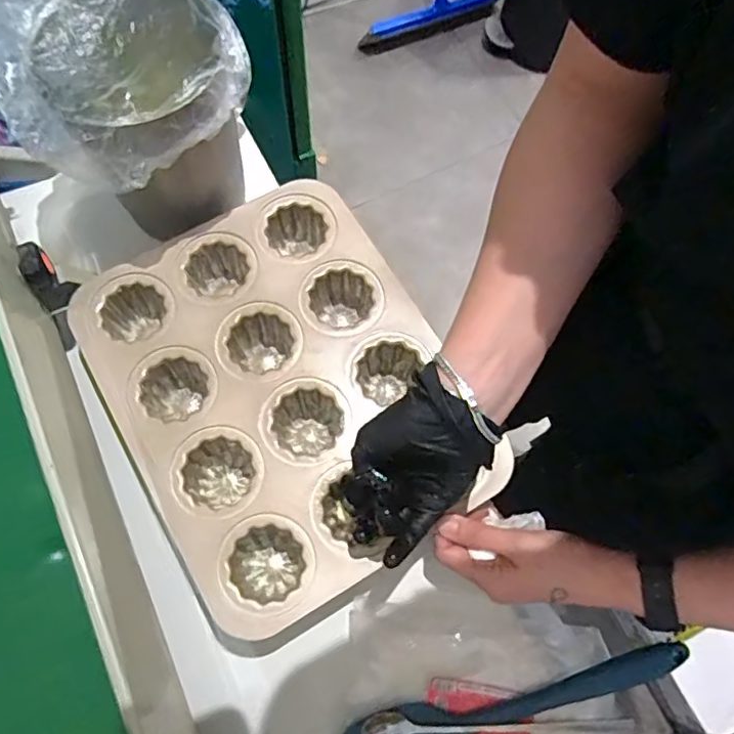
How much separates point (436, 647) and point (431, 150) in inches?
51.85

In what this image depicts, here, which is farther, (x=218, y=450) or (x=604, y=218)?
(x=218, y=450)

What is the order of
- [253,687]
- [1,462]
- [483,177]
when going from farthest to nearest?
[483,177], [1,462], [253,687]

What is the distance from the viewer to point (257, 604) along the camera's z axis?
40.8 centimetres

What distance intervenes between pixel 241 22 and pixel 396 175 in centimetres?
71.7

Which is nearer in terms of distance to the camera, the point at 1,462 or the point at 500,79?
the point at 1,462

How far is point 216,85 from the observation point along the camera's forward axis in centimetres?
41.3

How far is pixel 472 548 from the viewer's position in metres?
0.419

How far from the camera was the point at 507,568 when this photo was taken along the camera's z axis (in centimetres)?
40.1

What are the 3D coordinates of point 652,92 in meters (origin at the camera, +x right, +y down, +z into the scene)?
(0.162, -0.155, 0.340)

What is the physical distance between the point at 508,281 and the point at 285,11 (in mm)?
709

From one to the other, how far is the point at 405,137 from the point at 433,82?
0.181 meters

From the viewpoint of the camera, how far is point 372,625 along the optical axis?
443 mm

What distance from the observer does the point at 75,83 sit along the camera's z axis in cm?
41.7

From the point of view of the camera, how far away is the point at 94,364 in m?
0.456

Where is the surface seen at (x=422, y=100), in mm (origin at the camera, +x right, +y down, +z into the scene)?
(143, -691, 1547)

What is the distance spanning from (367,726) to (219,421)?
0.811 ft

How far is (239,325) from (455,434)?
0.222 metres

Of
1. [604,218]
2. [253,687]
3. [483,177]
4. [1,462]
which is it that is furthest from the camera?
[483,177]

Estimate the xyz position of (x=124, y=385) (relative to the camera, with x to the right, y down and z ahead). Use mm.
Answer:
(-193, 15, 458)

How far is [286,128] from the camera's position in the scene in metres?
1.037

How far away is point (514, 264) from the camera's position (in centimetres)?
35.8

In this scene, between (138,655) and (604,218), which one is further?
(138,655)
